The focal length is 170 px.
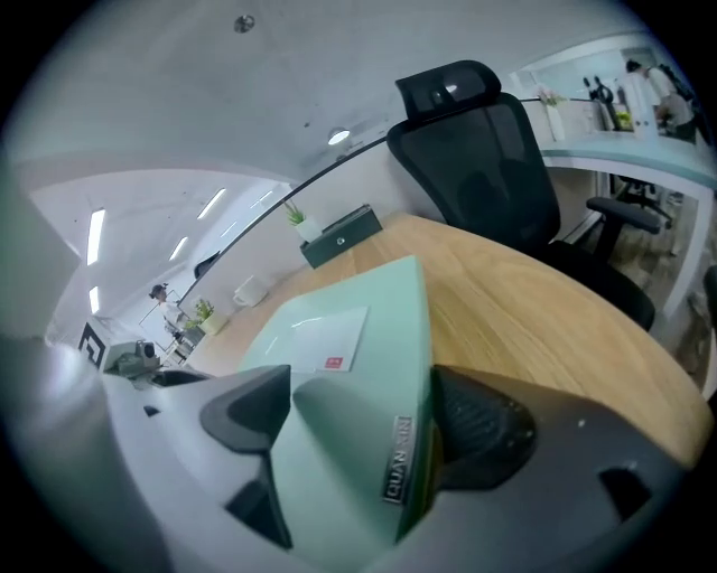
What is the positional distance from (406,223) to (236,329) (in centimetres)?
59.7

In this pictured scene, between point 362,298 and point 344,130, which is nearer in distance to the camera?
point 362,298

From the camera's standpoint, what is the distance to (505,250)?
0.512 feet

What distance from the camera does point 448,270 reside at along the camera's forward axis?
0.19 m

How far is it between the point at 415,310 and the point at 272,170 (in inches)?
150.14

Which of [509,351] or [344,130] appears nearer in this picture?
[509,351]

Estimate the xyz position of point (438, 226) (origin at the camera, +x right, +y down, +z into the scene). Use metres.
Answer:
(0.156, -0.106, 0.297)

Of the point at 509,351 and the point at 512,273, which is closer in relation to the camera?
the point at 509,351

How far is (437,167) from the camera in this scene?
15.78 inches

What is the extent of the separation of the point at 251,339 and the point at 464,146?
76.0 cm

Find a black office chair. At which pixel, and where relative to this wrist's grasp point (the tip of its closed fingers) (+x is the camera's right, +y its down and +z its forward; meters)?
(493, 156), offset (0.410, -0.426, 0.240)

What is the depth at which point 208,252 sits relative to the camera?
14.040ft

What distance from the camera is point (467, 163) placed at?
376 mm

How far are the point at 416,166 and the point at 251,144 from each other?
10.864ft

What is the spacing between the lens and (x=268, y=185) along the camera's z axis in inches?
151.16

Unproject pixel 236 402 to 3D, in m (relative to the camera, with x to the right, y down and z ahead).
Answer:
(-0.043, 0.043, 0.044)

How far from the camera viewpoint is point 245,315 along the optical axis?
54.1 cm

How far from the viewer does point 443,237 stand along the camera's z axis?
0.26 m
